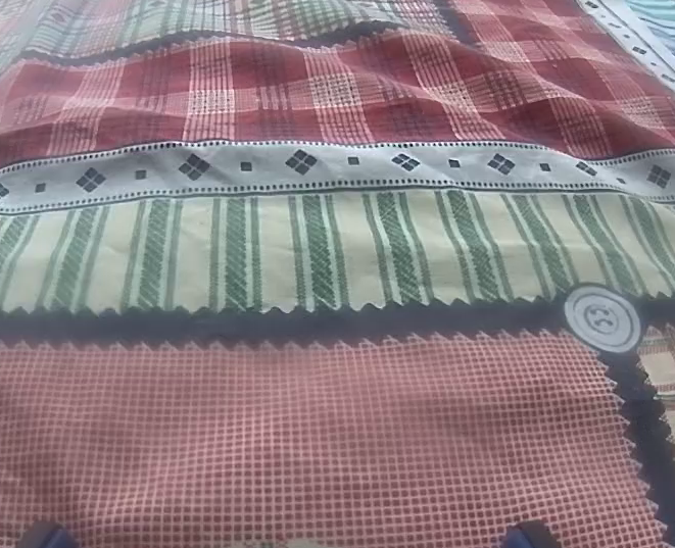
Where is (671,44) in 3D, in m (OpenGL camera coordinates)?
(0.196, 0.139, -0.314)

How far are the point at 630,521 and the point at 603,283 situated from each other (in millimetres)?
72

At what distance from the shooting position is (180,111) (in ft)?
0.686

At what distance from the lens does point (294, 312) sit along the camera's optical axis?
0.485ft

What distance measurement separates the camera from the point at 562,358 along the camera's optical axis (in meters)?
0.144

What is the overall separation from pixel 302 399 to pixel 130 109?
0.131 m

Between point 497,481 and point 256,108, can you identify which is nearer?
point 497,481

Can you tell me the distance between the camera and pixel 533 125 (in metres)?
0.220

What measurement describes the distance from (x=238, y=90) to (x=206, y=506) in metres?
0.159

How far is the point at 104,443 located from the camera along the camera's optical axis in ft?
0.384

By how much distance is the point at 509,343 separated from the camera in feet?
0.480

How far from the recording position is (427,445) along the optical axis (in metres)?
0.124

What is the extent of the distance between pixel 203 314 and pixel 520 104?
14.9 centimetres

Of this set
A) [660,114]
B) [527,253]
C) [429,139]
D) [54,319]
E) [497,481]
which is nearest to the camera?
[497,481]

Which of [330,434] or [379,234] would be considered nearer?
[330,434]

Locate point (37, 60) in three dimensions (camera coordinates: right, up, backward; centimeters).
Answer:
(-12.8, 9.8, -24.2)

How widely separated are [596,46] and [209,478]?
11.04 inches

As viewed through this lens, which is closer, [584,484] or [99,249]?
[584,484]

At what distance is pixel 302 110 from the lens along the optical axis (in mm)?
215

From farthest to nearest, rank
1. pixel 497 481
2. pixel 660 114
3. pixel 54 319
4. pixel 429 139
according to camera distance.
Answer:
pixel 660 114 → pixel 429 139 → pixel 54 319 → pixel 497 481

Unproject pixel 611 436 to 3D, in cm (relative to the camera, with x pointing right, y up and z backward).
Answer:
(6.2, -3.5, -12.9)

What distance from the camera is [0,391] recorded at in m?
0.124

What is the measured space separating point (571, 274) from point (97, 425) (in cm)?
12.7
